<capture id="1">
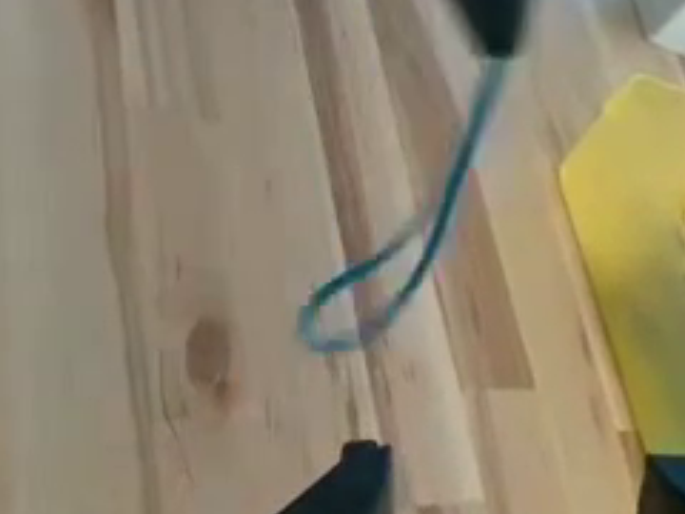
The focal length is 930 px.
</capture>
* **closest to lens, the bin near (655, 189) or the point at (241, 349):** The point at (241, 349)
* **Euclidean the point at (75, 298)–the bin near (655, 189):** 27.0 centimeters
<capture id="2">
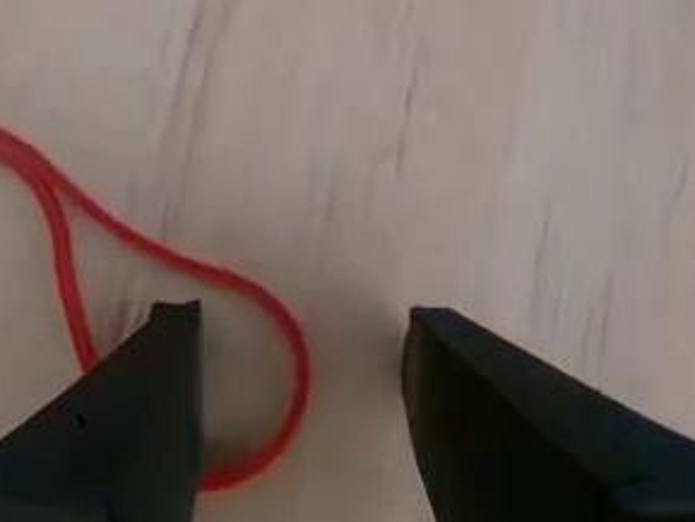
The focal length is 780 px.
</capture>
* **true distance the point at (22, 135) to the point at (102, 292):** 1.9 centimeters
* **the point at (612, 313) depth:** 8.8 centimeters
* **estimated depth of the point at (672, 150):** 8.9 centimeters
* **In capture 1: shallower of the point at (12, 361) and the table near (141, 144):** The point at (12, 361)
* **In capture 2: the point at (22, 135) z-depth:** 8.1 centimeters
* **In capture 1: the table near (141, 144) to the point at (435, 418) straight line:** 15.5 centimeters
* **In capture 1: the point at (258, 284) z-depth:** 35.8 centimeters
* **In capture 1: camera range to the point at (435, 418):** 36.5 centimeters
